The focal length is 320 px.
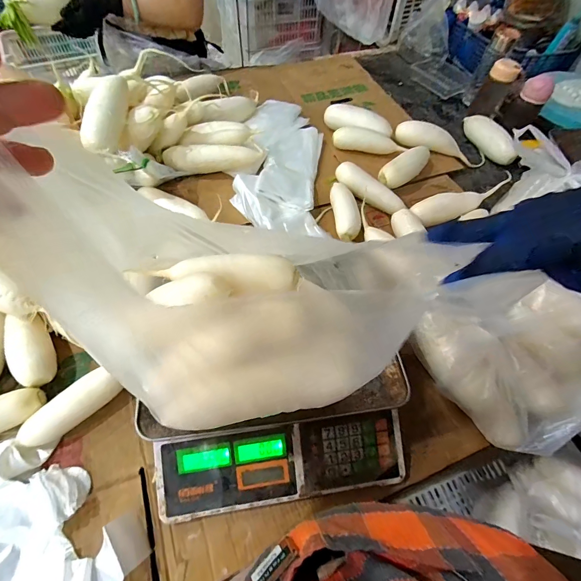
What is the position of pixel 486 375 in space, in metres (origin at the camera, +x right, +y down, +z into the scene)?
(0.256, 0.111, 0.419)

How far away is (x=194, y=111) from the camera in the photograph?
717 millimetres

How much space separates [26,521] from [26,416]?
12.9 cm

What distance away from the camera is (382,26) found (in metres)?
1.173

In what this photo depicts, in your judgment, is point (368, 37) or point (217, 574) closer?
point (217, 574)

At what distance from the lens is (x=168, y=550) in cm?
39.2

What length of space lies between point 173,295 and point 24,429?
330 millimetres

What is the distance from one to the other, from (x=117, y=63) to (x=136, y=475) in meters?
1.167

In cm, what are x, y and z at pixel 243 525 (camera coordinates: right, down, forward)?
(-5.9, 29.8, 40.7)

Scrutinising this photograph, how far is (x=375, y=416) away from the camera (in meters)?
0.424

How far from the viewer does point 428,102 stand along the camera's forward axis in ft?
3.161

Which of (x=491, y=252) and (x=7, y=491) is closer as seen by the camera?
(x=491, y=252)

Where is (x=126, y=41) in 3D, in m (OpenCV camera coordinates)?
(-0.487, -0.738, 0.951)

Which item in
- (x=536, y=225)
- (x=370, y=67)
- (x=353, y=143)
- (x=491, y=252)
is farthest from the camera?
(x=370, y=67)

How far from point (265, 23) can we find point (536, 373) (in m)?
1.759

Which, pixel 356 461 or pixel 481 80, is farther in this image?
pixel 481 80

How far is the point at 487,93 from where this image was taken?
2.806 feet

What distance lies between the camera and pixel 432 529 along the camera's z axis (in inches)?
9.00

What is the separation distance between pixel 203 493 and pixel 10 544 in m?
0.231

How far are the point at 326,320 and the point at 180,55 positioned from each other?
40.96 inches

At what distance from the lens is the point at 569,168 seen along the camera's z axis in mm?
532

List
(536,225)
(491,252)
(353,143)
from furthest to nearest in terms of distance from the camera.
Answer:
(353,143) → (491,252) → (536,225)

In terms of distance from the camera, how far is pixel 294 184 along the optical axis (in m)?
0.696
